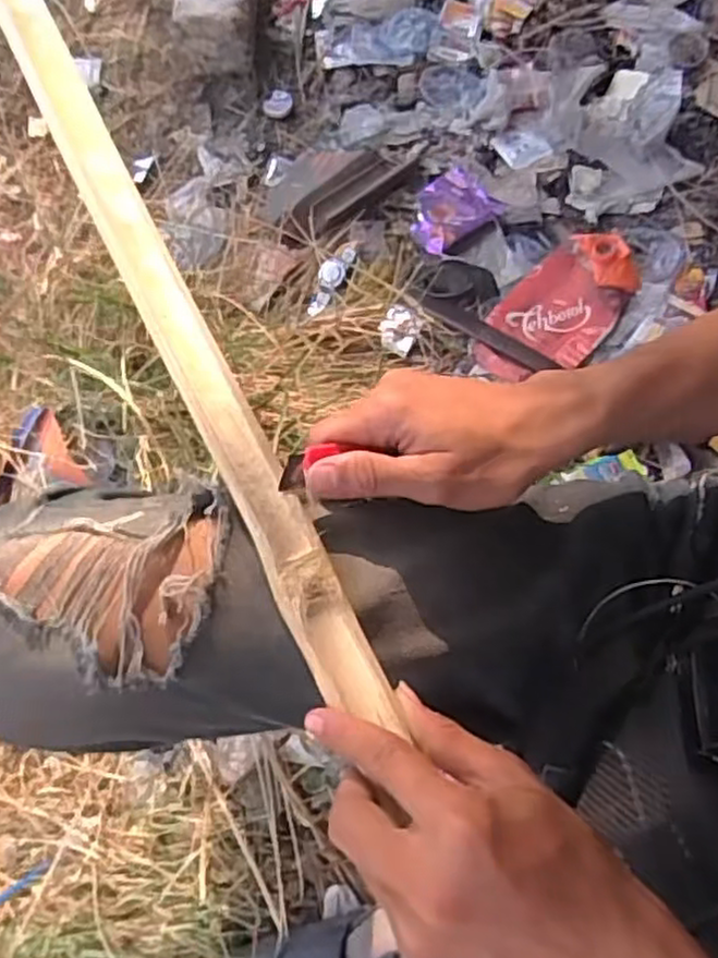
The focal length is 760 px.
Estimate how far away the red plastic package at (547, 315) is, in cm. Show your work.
Edge pixels: (495, 376), (628, 243)
True size ≈ 23.1 cm
Apparent size = √((628 − 495)² + (376 − 243)²) = 188 px
Distance from the camera = focal length × true size ÷ apparent size = 760 × 23.1 ÷ 188 = 93.4 cm
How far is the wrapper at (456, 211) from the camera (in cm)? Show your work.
Edge pixels: (413, 237), (485, 186)
True size ≈ 11.7 cm
Apparent size = √((485 − 413)² + (237 − 186)²) = 88 px
Distance from the camera = focal length × true size ÷ apparent size = 760 × 11.7 ÷ 88 = 101.0 cm
